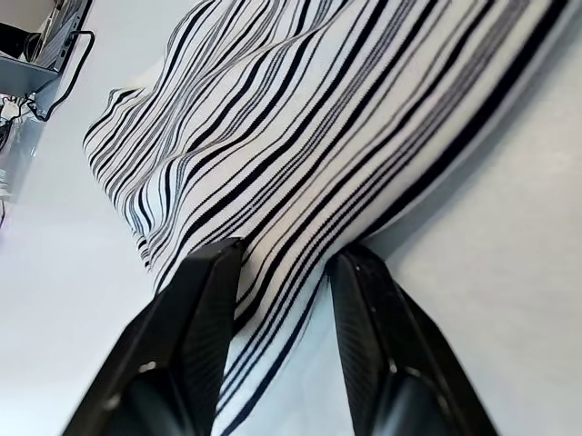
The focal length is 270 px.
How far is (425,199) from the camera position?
8.1 centimetres

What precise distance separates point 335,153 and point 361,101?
19 millimetres

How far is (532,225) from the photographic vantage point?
0.072 m

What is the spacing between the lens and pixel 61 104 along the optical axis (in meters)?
0.422

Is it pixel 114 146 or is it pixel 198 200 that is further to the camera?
pixel 114 146

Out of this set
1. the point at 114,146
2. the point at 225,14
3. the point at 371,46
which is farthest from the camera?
the point at 114,146

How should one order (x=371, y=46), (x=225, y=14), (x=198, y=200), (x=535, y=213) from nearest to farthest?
(x=535, y=213), (x=371, y=46), (x=198, y=200), (x=225, y=14)

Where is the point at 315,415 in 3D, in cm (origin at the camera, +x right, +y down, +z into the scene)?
(0.7, 5.7, 8.6)

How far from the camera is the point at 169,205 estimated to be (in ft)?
0.472

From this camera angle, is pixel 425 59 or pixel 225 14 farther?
pixel 225 14

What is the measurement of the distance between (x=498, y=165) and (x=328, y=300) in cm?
6.2

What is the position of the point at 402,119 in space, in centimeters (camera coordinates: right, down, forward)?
(3.2, -3.3, 8.1)

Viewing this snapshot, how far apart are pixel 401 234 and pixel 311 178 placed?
0.117 ft

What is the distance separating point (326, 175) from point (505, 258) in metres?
0.056

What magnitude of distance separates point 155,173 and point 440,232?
15.4 cm

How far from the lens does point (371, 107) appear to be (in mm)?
89

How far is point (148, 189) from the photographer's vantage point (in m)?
0.165

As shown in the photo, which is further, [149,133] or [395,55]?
[149,133]

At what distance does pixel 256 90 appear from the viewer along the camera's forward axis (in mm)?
131

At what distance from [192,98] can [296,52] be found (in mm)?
75

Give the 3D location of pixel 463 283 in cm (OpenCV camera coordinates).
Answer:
(4.7, 1.4, 7.7)

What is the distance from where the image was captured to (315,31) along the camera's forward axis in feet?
0.383

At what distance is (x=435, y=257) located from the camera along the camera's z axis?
8.0cm
